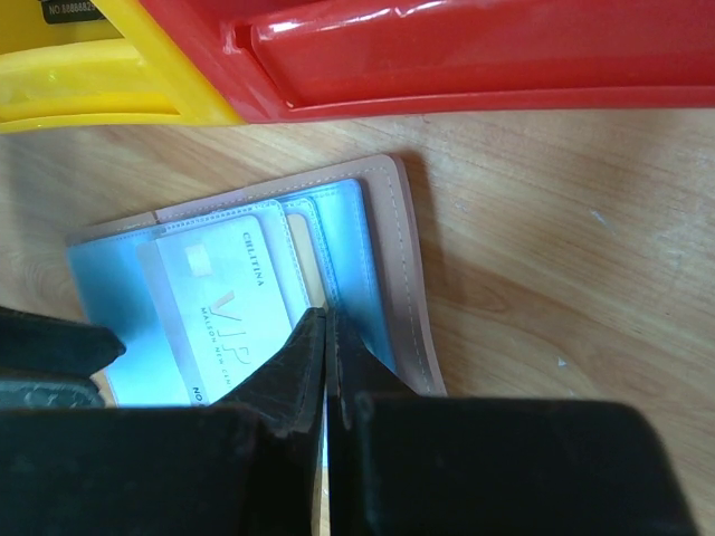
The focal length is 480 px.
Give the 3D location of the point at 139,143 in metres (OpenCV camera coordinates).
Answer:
(-0.081, -0.046, 0.173)

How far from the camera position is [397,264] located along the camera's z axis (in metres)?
0.137

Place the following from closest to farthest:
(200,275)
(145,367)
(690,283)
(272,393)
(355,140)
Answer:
(272,393) < (690,283) < (355,140) < (200,275) < (145,367)

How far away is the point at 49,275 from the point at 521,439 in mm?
250

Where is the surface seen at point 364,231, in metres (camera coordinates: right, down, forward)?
(0.002, -0.010, 0.135)

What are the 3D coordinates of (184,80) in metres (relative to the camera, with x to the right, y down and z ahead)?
(-0.038, -0.041, 0.102)

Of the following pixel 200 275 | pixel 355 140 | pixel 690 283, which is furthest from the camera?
pixel 200 275

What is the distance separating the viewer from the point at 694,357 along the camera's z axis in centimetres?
11.7

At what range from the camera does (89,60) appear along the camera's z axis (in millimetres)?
112

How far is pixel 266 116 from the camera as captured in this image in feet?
0.350

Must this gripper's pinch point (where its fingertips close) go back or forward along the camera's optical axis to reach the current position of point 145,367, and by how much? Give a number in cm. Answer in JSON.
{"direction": "forward", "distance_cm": 4.8}

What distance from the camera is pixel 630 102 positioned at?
81mm

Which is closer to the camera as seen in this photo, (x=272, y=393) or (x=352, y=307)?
(x=272, y=393)

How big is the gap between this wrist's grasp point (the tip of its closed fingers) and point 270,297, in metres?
0.016

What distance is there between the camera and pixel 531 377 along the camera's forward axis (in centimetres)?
13.6

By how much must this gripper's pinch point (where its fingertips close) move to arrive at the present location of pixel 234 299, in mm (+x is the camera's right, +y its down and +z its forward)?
(-27, -6, 14)

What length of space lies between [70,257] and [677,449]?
22.7 centimetres

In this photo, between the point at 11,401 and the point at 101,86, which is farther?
the point at 11,401

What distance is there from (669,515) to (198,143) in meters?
0.160

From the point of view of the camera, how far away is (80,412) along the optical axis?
0.033 meters

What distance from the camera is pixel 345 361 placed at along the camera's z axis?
0.099 m

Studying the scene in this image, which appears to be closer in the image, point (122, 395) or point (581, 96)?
point (581, 96)

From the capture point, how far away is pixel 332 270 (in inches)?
5.62

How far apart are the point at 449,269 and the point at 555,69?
0.065m

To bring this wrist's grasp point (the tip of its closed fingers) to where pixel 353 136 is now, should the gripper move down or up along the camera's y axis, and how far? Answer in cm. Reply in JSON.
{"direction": "up", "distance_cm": 5.4}

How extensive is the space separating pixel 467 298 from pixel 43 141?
18.7 centimetres

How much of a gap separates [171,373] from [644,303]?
0.538 ft
